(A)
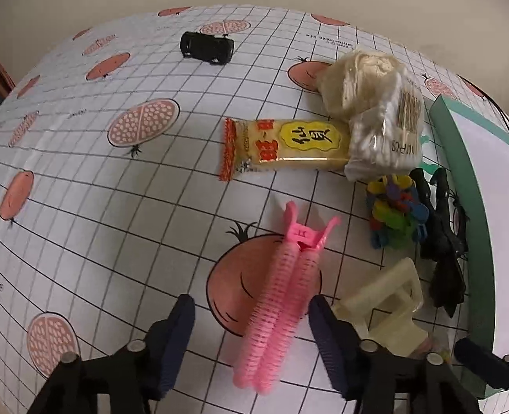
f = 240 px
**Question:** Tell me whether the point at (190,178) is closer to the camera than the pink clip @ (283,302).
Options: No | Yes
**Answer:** No

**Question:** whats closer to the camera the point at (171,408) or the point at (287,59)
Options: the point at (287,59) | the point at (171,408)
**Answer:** the point at (171,408)

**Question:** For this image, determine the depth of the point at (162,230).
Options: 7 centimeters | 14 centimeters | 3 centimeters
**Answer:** 14 centimeters

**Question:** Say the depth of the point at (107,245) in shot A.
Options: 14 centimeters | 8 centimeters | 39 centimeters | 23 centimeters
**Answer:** 14 centimeters

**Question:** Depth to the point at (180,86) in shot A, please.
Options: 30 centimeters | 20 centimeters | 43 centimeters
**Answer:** 20 centimeters

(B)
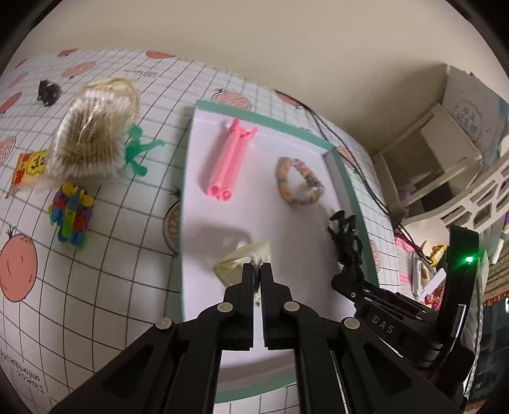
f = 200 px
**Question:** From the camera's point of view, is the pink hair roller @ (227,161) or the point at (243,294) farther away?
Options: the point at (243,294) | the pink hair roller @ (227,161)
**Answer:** the pink hair roller @ (227,161)

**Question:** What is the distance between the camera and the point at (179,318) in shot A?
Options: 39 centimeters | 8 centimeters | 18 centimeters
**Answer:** 8 centimeters

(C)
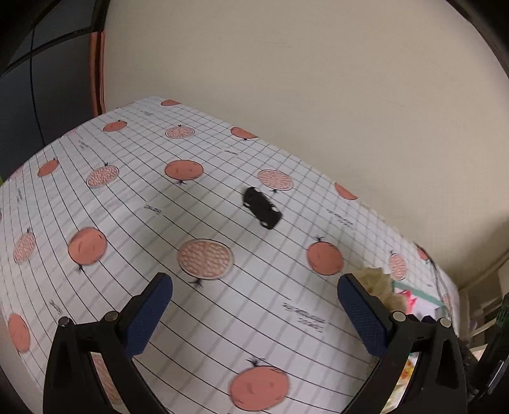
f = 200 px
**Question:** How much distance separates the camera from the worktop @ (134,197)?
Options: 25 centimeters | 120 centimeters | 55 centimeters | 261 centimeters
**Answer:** 25 centimeters

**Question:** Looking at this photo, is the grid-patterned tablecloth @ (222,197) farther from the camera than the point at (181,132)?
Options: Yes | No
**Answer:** No

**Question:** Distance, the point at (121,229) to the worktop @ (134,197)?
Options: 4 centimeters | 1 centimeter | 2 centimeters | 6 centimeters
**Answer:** 6 centimeters

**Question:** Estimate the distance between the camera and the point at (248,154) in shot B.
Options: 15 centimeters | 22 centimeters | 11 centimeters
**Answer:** 22 centimeters

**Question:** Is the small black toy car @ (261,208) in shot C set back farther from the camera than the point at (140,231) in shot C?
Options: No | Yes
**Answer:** Yes

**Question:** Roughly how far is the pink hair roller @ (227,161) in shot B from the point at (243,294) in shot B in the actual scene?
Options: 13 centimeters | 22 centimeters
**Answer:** 13 centimeters

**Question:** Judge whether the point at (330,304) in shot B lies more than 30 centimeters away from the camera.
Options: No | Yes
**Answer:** No

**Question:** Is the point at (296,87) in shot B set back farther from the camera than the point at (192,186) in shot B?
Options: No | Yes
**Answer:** Yes

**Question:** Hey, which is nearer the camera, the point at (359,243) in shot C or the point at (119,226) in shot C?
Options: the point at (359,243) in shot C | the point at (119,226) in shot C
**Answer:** the point at (119,226) in shot C

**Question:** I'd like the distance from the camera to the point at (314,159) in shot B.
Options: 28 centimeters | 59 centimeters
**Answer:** 28 centimeters

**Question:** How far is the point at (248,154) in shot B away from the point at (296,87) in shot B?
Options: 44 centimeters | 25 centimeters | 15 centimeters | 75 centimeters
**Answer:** 25 centimeters

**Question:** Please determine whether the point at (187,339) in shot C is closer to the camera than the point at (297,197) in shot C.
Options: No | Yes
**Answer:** Yes

